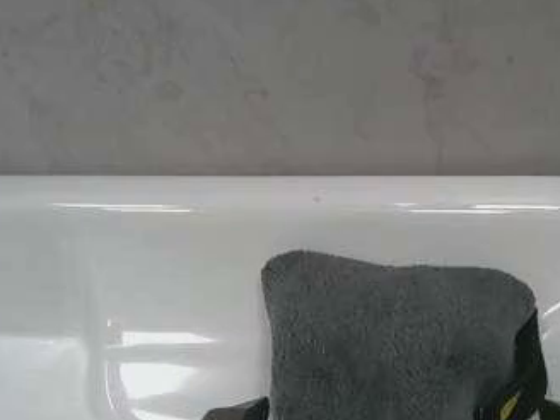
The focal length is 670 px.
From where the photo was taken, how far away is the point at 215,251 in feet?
0.896

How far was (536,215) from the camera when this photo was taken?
0.257 m

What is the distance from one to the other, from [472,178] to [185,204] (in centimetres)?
11.8

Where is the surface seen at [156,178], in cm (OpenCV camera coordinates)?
(-5.1, -1.3, 28.8)

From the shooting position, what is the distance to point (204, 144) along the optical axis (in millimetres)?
280

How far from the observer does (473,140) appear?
0.879 feet

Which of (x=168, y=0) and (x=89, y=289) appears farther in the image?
(x=89, y=289)

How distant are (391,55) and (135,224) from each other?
12.1cm

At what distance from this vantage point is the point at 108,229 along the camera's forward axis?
0.278m

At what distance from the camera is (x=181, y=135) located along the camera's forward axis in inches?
10.97

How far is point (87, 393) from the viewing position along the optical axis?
28.1cm

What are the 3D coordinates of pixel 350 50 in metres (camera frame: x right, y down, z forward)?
(0.027, -0.059, 0.252)

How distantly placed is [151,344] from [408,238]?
115 millimetres

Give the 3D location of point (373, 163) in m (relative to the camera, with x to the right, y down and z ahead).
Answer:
(0.039, -0.020, 0.278)

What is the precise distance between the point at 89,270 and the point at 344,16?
0.144 m

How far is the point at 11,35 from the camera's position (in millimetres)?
261

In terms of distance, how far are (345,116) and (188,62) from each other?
6.3 centimetres

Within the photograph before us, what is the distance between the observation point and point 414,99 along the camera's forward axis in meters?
0.260

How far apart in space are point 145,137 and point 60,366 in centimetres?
10.5
